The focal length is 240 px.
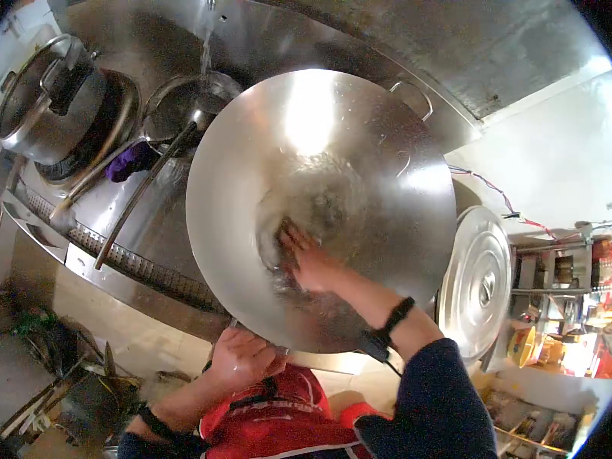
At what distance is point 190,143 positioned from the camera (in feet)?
1.705

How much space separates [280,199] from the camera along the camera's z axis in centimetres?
55.1

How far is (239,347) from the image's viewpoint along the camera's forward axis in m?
0.306

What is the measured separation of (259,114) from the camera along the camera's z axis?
1.462 feet

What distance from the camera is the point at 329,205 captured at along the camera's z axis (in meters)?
0.588

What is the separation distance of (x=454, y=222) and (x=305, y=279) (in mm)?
392

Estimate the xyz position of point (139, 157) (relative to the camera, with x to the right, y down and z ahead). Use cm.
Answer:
(-44.5, -19.6, 49.1)

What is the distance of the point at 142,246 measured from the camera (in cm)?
51.0

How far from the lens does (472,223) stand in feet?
2.203

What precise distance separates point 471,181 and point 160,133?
3.498 feet

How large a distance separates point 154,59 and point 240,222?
0.728 m

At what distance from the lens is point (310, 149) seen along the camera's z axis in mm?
576

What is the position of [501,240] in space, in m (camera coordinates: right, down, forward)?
(0.838, 0.045, 0.740)

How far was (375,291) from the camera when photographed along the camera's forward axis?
0.465 m

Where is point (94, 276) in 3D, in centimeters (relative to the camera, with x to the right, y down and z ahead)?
(-56.1, 12.6, 42.5)
